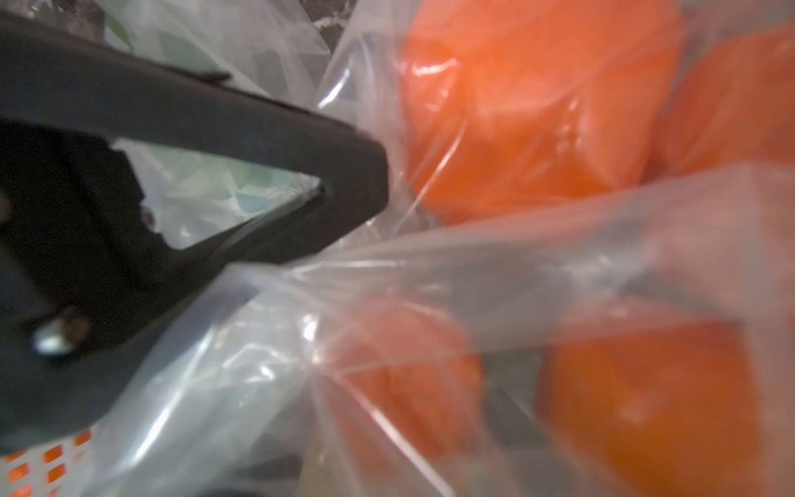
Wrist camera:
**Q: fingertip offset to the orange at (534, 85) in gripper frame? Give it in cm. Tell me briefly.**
You'd move 2.8 centimetres right, 9.0 centimetres up and 0.4 centimetres forward.

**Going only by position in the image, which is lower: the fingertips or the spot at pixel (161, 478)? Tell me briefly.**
In the image, the spot at pixel (161, 478) appears lower than the fingertips.

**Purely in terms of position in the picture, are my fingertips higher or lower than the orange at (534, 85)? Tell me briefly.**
The fingertips are lower in the picture.

